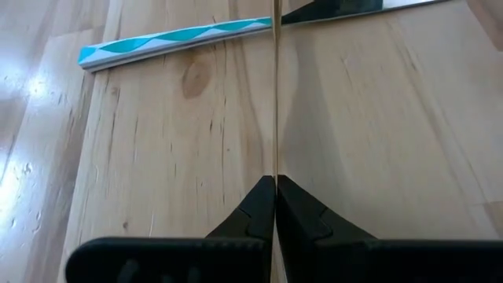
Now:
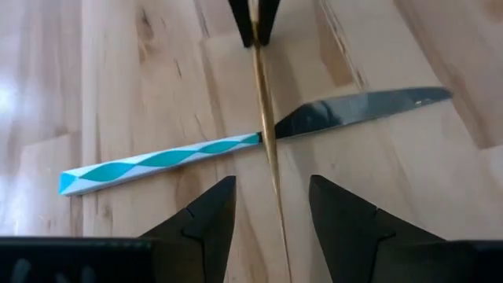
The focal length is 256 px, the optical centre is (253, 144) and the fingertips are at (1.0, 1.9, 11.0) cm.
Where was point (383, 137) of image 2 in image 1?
[394, 32]
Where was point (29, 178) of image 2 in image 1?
[50, 62]
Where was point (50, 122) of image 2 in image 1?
[79, 17]
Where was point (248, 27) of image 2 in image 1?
out of view
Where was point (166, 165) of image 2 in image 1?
[180, 40]
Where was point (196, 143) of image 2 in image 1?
[212, 24]
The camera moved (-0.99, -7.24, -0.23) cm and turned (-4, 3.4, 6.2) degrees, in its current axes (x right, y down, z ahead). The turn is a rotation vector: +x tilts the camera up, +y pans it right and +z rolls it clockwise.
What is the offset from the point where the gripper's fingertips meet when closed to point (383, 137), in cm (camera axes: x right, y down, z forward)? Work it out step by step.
Same point in image 1: (394, 32)
Lens distortion: small
Corrected for the turn = (394, 32) rotated by (4, -3.4, -6.2) degrees = (366, 0)
Disparity in y = 0 - 137 = -137 px
Pixels from centre = 0 - 144 = -144 px
Depth = (focal length * move down - pixels from centre * move ahead) / disparity = (256 * (-7.24) - (-144) * (-0.23)) / (-137) = (-1853.44 - 33.12) / (-137) = -1886.56 / (-137) = 13.8 cm
Right of the camera = (x - centre x) * depth / focal length = (383 - 253) * 13.8 / 256 = 7.0 cm
Down from the camera = (y - centre y) * depth / focal length = (137 - 144) * 13.8 / 256 = -0.4 cm
Offset = (right, down, depth) - fingertips = (7.0, -0.4, 13.8) - (1.0, 1.9, 11.0) = (6.0, -2.3, 2.8) cm
If I closed now, would that point be between the fingertips? no
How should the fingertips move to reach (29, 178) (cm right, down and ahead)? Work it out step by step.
Same point in image 1: (50, 62)
Lens distortion: small
Corrected for the turn = (50, 62) rotated by (4, -3.4, -6.2) degrees = (9, 62)
Disparity in y = 62 - 178 = -116 px
Pixels from centre = 62 - 144 = -82 px
Depth = (focal length * move down - pixels from centre * move ahead) / disparity = (256 * (-7.24) - (-82) * (-0.23)) / (-116) = (-1853.44 - 18.86) / (-116) = -1872.3 / (-116) = 16.1 cm
Right of the camera: about -14.3 cm
Down from the camera: about 2.2 cm
Offset = (right, down, depth) - fingertips = (-14.3, 2.2, 16.1) - (1.0, 1.9, 11.0) = (-15.3, 0.3, 5.1) cm
If I closed now, would that point be between the fingertips? no
